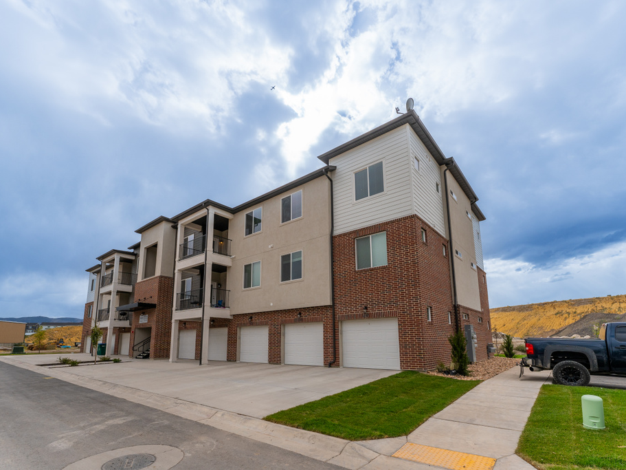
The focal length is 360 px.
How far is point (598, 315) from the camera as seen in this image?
42318 mm

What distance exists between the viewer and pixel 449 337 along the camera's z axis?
1356cm

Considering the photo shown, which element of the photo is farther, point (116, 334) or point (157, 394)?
point (116, 334)

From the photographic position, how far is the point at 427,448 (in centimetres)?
566

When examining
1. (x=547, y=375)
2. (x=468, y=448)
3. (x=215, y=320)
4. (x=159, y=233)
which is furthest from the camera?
(x=159, y=233)

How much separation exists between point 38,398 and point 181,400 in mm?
4859

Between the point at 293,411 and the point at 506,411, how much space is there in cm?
461

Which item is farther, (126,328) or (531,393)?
(126,328)

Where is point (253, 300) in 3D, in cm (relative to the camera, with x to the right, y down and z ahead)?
(-328, 358, 1962)

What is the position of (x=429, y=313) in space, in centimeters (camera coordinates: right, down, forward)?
(455, 307, 1406)

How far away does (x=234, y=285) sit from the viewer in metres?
21.2

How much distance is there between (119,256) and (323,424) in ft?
95.2

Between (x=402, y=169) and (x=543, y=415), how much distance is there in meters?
9.92

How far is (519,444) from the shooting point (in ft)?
18.5

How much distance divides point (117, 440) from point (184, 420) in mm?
1597

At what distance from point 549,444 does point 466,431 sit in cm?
136

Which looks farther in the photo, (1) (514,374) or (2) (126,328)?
(2) (126,328)

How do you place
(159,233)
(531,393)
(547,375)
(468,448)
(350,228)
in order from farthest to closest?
(159,233) > (350,228) > (547,375) > (531,393) > (468,448)

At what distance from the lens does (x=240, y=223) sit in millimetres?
21979

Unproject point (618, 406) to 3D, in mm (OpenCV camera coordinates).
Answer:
(6267, 3508, 7370)

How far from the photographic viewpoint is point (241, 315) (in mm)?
20401

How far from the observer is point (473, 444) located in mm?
5785

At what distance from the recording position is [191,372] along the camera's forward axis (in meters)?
15.3
